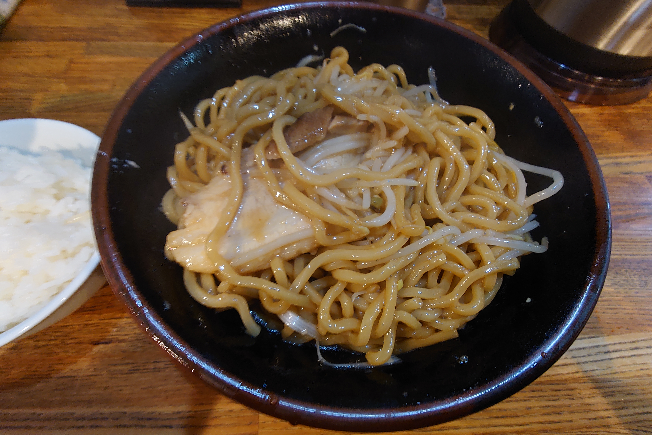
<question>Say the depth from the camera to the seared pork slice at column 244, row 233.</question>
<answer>0.16 metres</answer>
